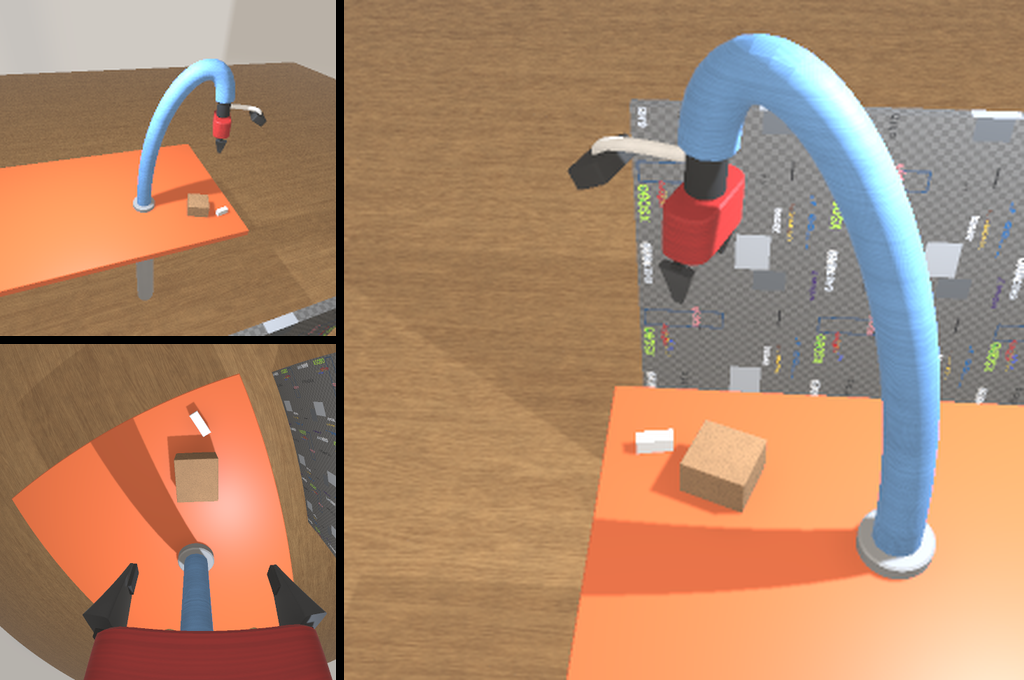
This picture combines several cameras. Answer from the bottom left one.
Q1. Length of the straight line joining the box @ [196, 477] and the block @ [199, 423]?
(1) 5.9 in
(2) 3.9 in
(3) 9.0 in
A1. 2

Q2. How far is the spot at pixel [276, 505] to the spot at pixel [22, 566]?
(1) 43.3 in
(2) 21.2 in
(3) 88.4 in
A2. 3

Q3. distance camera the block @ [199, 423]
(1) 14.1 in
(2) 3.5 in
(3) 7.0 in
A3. 1

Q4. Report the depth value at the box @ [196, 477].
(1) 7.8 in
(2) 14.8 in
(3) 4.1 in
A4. 2

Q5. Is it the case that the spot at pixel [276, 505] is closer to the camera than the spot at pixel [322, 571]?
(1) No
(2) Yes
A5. 2

